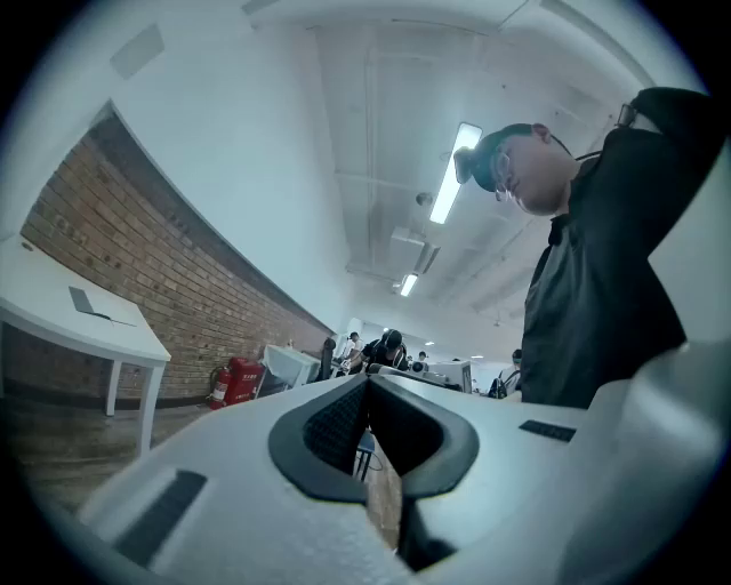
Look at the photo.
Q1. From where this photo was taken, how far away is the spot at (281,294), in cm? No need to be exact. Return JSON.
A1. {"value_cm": 210}

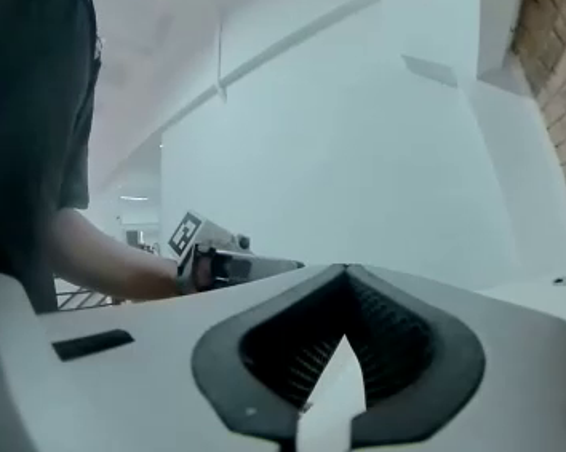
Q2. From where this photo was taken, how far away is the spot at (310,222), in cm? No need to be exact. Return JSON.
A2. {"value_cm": 117}

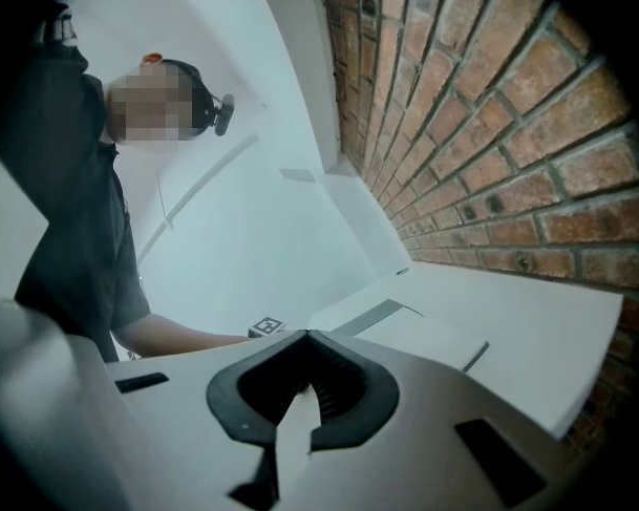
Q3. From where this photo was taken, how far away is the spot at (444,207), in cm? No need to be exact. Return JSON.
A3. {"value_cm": 35}

